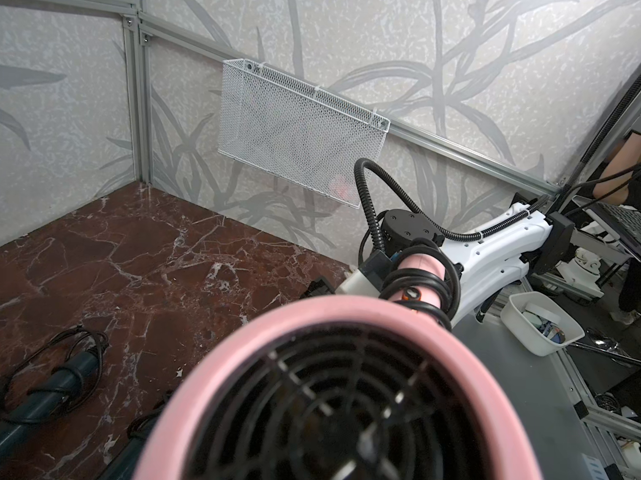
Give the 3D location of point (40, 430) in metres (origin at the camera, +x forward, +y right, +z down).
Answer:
(0.389, -0.340, 0.219)

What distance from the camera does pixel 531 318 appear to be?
78.2cm

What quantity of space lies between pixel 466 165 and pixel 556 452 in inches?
23.10

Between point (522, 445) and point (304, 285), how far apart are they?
2.122 feet

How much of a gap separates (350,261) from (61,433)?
2.024ft

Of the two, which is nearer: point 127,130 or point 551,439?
point 551,439

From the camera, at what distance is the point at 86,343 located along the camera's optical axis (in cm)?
47.8

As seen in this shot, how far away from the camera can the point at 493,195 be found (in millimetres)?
656

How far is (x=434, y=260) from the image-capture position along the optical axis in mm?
198

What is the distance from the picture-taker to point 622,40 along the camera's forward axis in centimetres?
46.8

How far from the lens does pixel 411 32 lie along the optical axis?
1.815ft

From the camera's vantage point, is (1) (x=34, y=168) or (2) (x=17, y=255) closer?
(2) (x=17, y=255)

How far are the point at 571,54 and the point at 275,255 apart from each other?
751mm

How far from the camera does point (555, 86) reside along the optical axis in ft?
1.731

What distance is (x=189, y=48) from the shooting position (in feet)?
2.222

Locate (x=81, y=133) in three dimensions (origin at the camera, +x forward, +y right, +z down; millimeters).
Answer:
(673, -513, -217)

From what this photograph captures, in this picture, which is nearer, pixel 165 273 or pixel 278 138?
pixel 165 273

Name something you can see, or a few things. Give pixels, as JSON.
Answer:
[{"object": "black cord", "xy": [404, 276]}]
